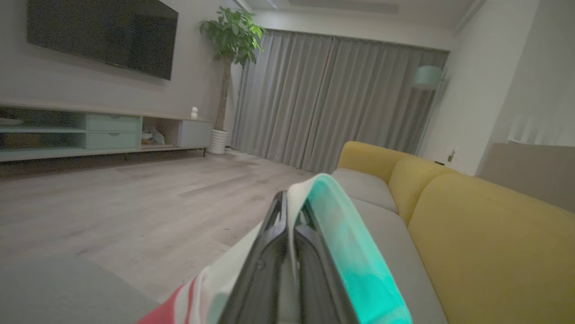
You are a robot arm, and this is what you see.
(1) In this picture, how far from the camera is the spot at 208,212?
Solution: approx. 5.1 ft
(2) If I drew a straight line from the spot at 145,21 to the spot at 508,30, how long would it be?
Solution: approx. 9.5 ft
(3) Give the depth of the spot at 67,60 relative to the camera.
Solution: approx. 5.4 ft
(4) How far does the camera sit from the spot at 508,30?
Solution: approx. 4.5 ft
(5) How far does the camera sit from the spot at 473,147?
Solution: approx. 4.8 ft
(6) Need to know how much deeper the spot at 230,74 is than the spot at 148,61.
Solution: approx. 3.2 ft
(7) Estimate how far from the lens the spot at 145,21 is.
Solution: approx. 6.6 ft
